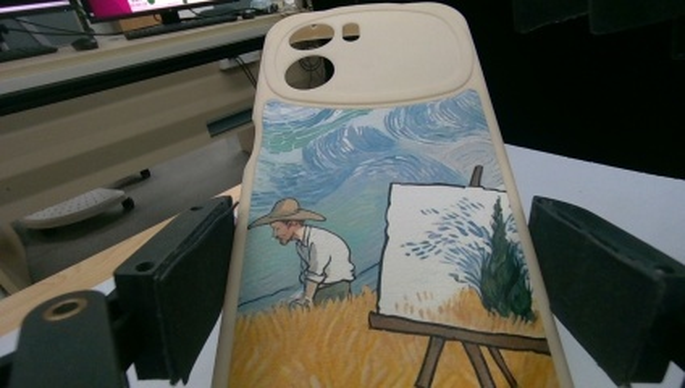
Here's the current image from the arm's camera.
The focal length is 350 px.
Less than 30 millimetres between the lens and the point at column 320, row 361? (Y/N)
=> N.
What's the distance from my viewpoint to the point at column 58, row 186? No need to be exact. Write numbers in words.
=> One thousand one hundred sixty-one millimetres.
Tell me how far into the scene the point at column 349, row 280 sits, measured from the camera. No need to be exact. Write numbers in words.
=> Seventy-eight millimetres.
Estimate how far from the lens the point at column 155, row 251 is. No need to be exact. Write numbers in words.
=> Sixty-six millimetres.
